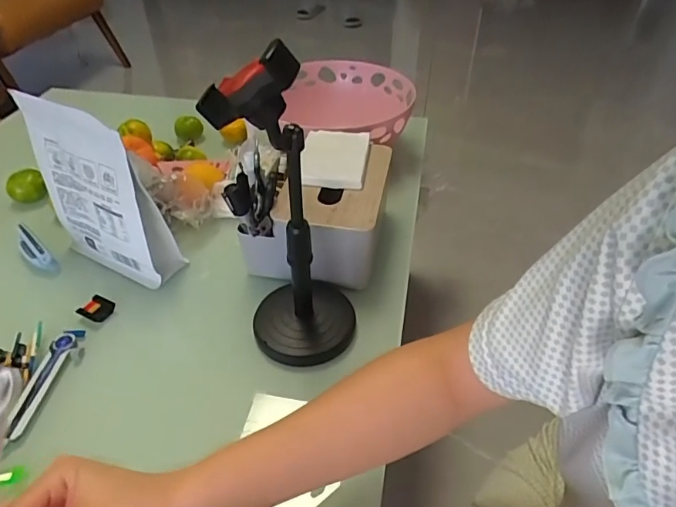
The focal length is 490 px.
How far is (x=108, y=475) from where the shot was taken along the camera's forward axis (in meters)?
0.291

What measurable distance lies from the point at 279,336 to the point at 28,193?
0.481 metres

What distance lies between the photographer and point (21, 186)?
72.1cm

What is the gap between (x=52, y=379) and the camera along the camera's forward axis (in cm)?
49.6

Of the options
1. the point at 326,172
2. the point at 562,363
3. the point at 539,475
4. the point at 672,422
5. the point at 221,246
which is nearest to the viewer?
the point at 672,422

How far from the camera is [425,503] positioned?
30.07 inches

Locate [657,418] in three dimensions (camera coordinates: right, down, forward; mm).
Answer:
(151, 77, 231)

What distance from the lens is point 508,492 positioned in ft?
1.590

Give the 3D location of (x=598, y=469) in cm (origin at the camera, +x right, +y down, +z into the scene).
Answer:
(15.9, 13.2, 29.9)

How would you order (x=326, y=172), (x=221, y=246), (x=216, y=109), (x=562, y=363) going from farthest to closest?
(x=221, y=246)
(x=326, y=172)
(x=216, y=109)
(x=562, y=363)

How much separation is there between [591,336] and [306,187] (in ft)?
1.273

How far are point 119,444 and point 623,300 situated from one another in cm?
56.2

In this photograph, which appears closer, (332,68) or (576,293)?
(576,293)

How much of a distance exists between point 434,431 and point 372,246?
248 millimetres

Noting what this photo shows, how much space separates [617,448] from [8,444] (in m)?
0.492

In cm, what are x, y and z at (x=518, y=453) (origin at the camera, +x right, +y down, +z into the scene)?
(20.1, 22.3, 54.6)

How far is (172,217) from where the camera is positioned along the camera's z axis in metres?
0.649

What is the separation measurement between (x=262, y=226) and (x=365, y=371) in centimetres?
24.4

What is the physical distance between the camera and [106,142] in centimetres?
50.2

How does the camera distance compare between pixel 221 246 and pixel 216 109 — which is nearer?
pixel 216 109

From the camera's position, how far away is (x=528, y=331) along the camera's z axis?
0.298 meters

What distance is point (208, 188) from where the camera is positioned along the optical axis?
0.679 metres
